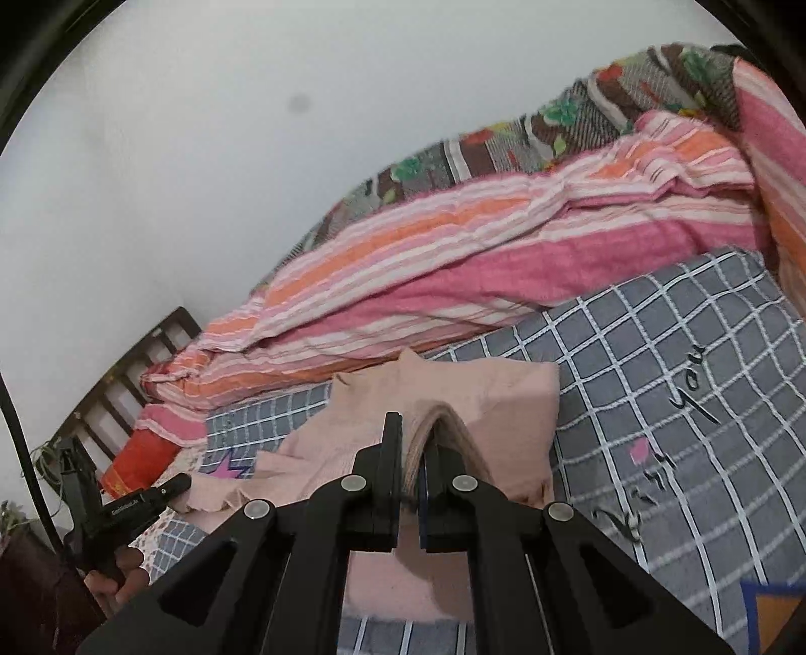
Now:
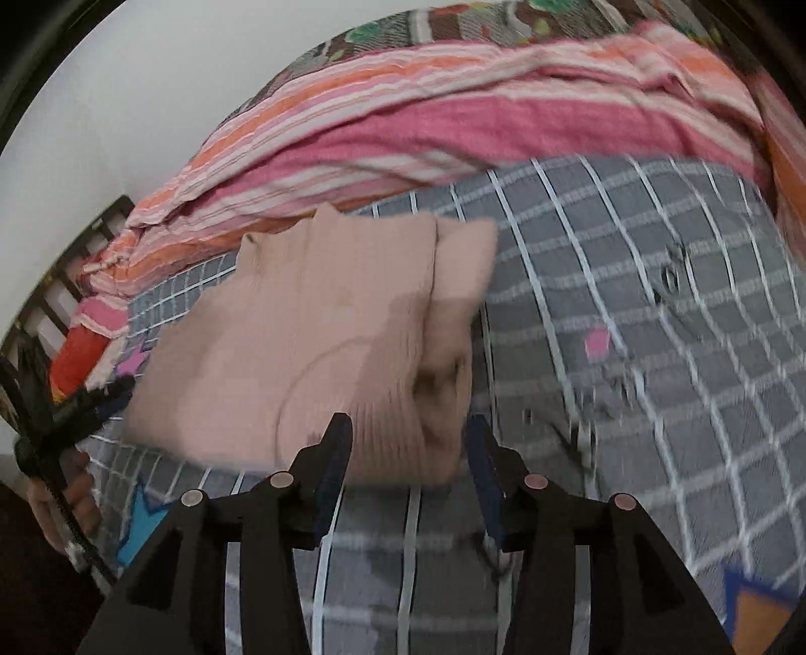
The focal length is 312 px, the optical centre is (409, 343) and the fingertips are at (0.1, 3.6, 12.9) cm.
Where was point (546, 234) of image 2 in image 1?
[594, 362]
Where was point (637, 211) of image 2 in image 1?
[663, 328]
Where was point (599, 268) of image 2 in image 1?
[637, 390]
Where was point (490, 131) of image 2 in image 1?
[540, 276]
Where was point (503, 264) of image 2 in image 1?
[565, 395]
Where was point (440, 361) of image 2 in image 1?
[529, 486]
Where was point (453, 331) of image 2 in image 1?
[535, 460]
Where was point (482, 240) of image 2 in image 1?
[547, 381]
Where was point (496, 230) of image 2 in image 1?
[558, 370]
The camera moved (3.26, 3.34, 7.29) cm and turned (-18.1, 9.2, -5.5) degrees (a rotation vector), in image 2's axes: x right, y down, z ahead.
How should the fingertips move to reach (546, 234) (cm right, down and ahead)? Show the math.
In image 1: (594, 362)
Lens distortion: too large to triangulate
Depth by eye ≈ 21.6 cm
Right of the camera ≈ 10.8 cm
Down from the camera ≈ -8.6 cm
From the fingertips = (right, down, depth) - fingertips = (10.8, -8.6, 21.6) - (0.1, 3.6, 12.9) = (10.7, -12.2, 8.7) cm
Would the fingertips close on that exact spot? no
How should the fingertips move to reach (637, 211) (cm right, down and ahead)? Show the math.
In image 1: (663, 328)
Lens distortion: too large to triangulate
Depth by eye ≈ 17.7 cm
Right of the camera ≈ 17.8 cm
Down from the camera ≈ -10.3 cm
From the fingertips = (right, down, depth) - fingertips = (17.8, -10.3, 17.7) - (0.1, 3.6, 12.9) = (17.7, -13.9, 4.8) cm
Would the fingertips close on that exact spot? no
